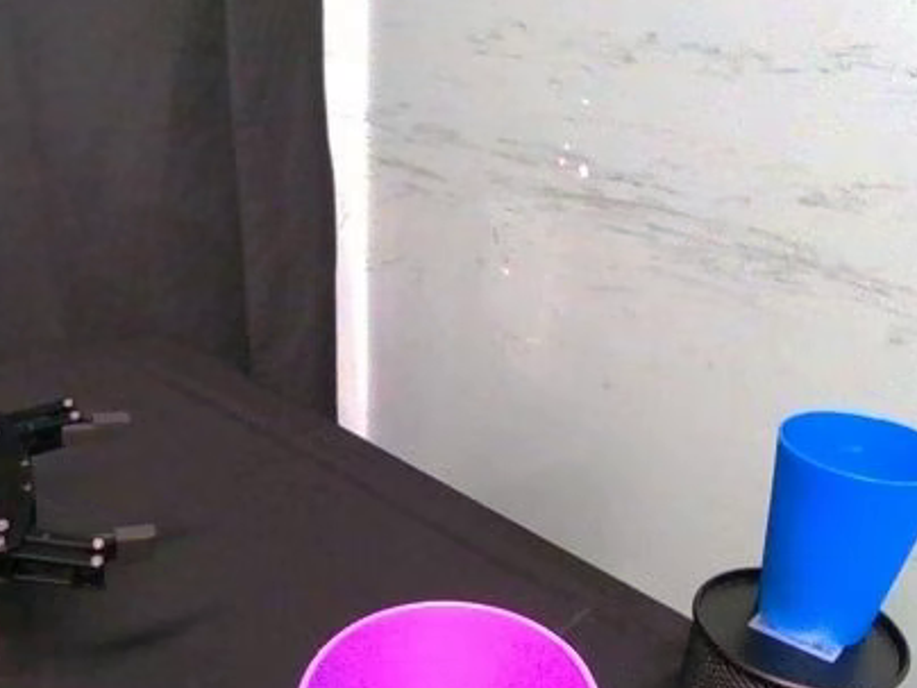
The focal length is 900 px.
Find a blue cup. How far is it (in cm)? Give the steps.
Pixel: (847, 566)
Endpoints: (774, 635), (882, 420)
Size in the image = √((882 − 774)² + (635 − 420)²) = 241 px
Real size ≈ 9.9 cm
Depth = focal length × real size / size in the image = 900 × 9.9 / 241 = 37.0 cm
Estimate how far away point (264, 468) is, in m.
0.681
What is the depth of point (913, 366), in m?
0.639
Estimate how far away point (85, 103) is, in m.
0.812
